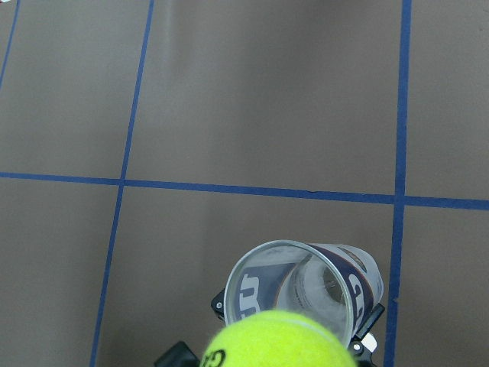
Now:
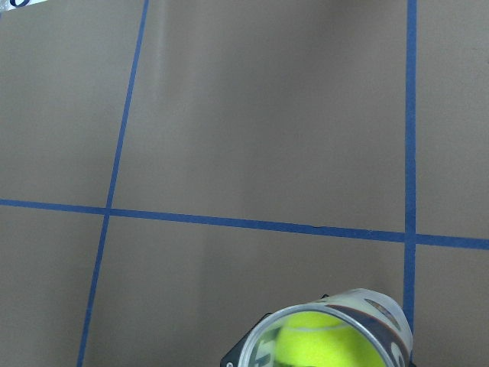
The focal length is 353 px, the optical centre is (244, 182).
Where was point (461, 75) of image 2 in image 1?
[453, 44]
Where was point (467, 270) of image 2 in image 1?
[451, 228]
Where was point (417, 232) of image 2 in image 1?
[406, 194]
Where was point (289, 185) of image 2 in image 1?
[288, 153]
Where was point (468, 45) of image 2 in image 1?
[461, 14]
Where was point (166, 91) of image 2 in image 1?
[175, 68]
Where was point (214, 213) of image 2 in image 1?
[218, 181]
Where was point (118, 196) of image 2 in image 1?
[131, 168]
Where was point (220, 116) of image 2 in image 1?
[224, 90]
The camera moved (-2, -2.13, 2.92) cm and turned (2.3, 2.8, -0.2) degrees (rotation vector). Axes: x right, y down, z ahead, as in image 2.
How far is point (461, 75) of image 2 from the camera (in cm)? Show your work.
In image 1: (453, 44)
Lens distortion: small
Corrected for the turn = (453, 44) rotated by (-2.3, -2.8, 0.2) degrees = (428, 64)
Shift in x = 428 − 461 = -33 px
Pixels from centre = 428 − 244 = 184 px
Depth = (focal length × move right − pixels from centre × move ahead) / shift = (353 × (-2) − 184 × 2.92) / (-33) = (-706 − 537.28) / (-33) = -1243.28 / (-33) = 37.7 cm
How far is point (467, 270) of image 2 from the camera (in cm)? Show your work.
In image 1: (451, 228)
Lens distortion: small
Corrected for the turn = (451, 228) rotated by (-2.3, -2.8, 0.2) degrees = (429, 242)
Shift in x = 429 − 467 = -38 px
Pixels from centre = 429 − 244 = 185 px
Depth = (focal length × move right − pixels from centre × move ahead) / shift = (353 × (-2) − 185 × 2.92) / (-38) = (-706 − 540.2) / (-38) = -1246.2 / (-38) = 32.8 cm
